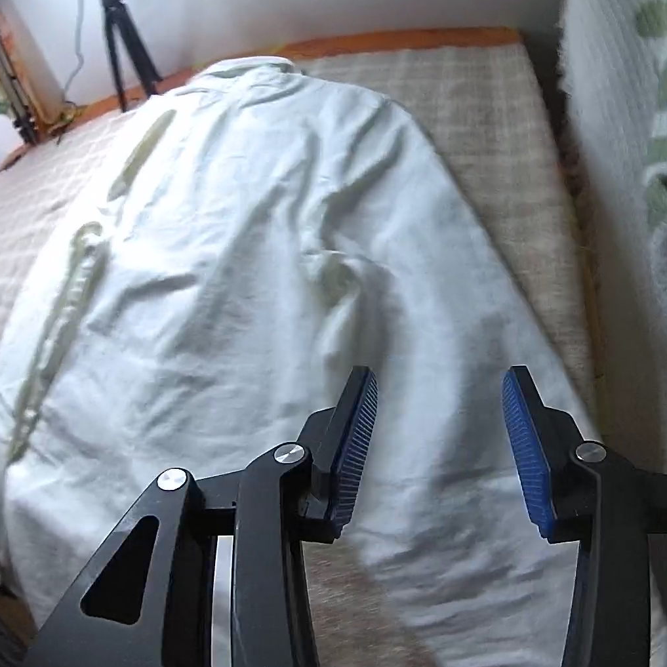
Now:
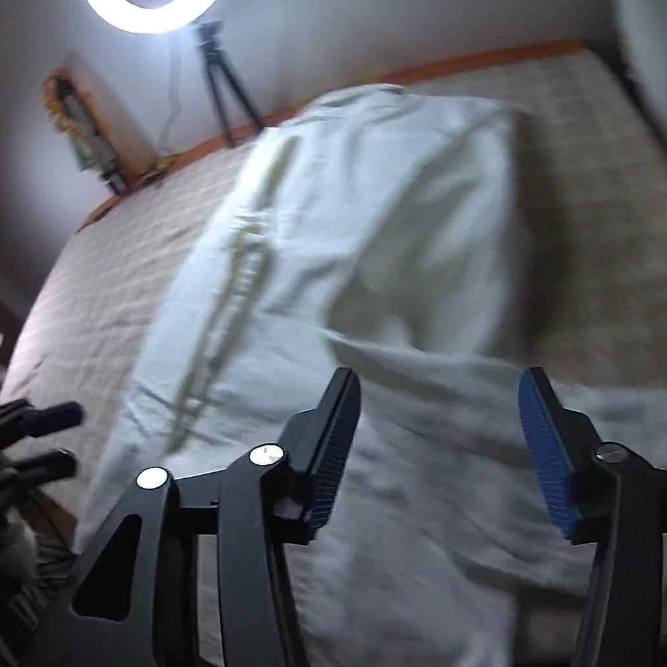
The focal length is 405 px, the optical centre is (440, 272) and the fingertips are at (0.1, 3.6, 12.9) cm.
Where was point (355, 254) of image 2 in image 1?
[179, 272]
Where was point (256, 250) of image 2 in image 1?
[90, 255]
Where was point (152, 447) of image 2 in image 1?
out of view
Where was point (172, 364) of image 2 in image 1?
[17, 367]
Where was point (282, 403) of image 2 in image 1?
[90, 436]
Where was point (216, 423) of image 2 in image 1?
[46, 439]
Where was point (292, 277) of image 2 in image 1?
[115, 293]
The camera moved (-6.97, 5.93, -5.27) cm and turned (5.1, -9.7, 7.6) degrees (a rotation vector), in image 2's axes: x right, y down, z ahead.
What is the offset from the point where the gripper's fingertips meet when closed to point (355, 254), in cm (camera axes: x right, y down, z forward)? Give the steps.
Same point in image 1: (179, 272)
Lens distortion: too large to triangulate
Depth by eye ~ 27.9 cm
Right of the camera = (x - centre x) * depth / focal length = (355 - 440) * 27.9 / 405 = -5.9 cm
Down from the camera = (y - centre y) * depth / focal length = (254 - 272) * 27.9 / 405 = -1.2 cm
Offset = (right, down, depth) - fingertips = (-5.9, -1.2, 27.9) - (0.1, 3.6, 12.9) = (-6.0, -4.8, 15.0) cm
Between the fingers? no
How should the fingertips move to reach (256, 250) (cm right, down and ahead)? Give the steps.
Same point in image 1: (90, 255)
Lens distortion: too large to triangulate
Depth by eye ~ 31.8 cm
Right of the camera ~ -15.6 cm
Down from the camera ~ -1.8 cm
Offset = (right, down, depth) - fingertips = (-15.6, -1.8, 31.8) - (0.1, 3.6, 12.9) = (-15.7, -5.4, 18.9) cm
Between the fingers? no
